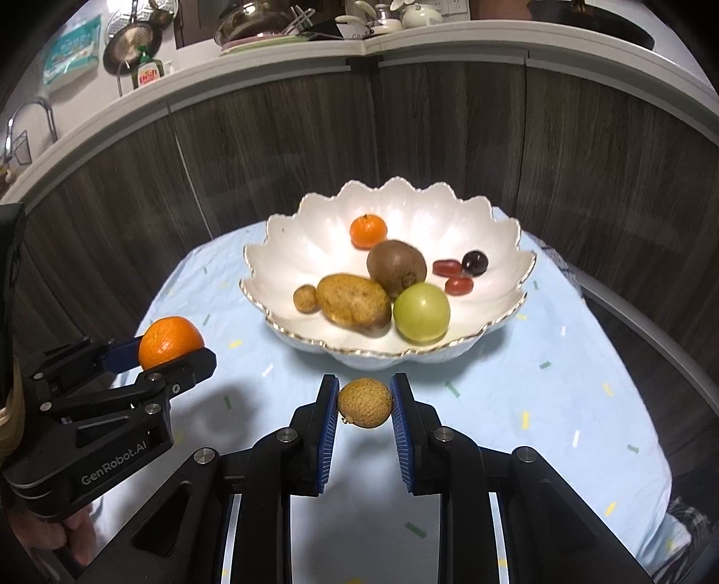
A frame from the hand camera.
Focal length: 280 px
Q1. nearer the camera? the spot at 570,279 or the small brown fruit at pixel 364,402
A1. small brown fruit at pixel 364,402

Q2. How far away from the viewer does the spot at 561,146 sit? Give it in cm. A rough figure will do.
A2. 27

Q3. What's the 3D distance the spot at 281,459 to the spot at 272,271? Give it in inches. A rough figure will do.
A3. 9

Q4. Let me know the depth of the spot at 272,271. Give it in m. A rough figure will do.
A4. 0.28

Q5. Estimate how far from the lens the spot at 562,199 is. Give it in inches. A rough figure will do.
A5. 13

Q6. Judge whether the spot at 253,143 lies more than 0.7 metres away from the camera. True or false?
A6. false

